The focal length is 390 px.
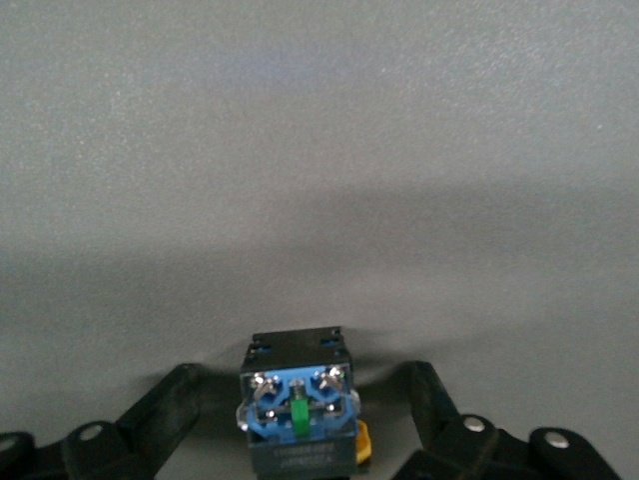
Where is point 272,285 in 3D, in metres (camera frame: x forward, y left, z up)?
(0.137, 0.018, -0.016)

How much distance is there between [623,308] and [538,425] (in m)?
0.057

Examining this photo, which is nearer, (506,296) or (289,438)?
(289,438)

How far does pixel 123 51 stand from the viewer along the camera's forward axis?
12.0cm

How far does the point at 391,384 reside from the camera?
0.484ft

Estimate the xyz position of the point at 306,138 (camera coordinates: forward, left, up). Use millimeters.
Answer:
(128, 5, 34)

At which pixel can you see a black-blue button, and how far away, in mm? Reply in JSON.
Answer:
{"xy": [297, 415], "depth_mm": 119}

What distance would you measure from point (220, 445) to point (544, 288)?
137 millimetres

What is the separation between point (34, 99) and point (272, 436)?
0.426ft

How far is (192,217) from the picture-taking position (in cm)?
13.1

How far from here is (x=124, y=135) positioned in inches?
4.90

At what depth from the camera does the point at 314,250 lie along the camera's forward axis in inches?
5.34

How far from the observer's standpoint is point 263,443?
0.392ft

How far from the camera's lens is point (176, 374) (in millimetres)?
139

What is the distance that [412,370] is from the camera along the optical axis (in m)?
0.144

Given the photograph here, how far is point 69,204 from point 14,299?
40 mm
